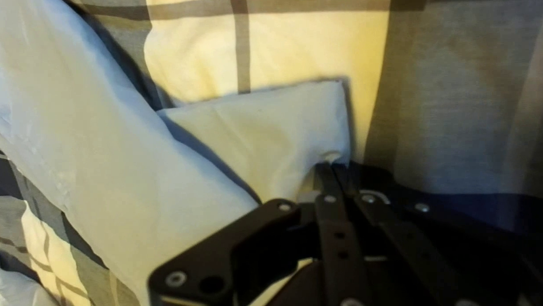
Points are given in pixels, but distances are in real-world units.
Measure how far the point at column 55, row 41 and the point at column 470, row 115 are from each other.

291 mm.

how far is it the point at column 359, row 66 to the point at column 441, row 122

46 mm.

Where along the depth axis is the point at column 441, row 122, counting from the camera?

139 mm.

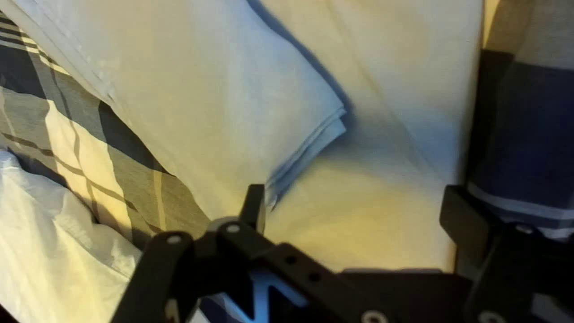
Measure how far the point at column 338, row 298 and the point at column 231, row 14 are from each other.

172 mm.

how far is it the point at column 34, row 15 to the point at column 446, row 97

356 mm.

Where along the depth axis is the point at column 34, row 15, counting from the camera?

302 mm.

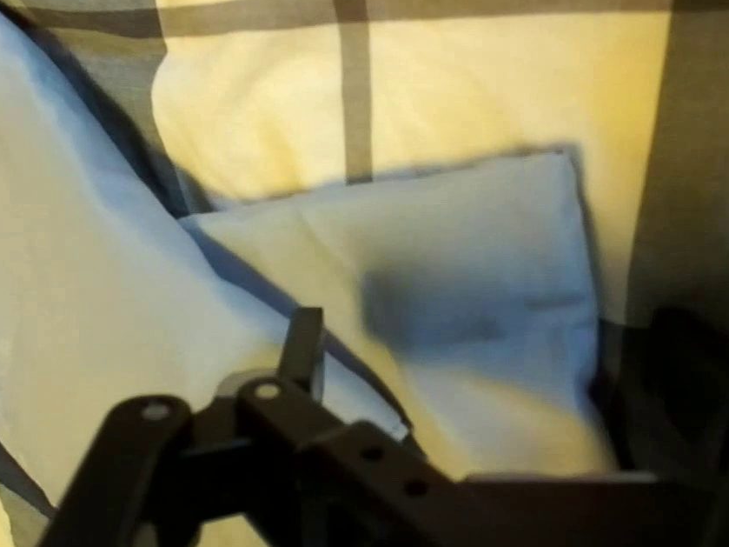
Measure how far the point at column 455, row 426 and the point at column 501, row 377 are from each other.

20 mm.

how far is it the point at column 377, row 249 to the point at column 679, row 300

75 mm.

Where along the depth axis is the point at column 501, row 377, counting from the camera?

168 mm.

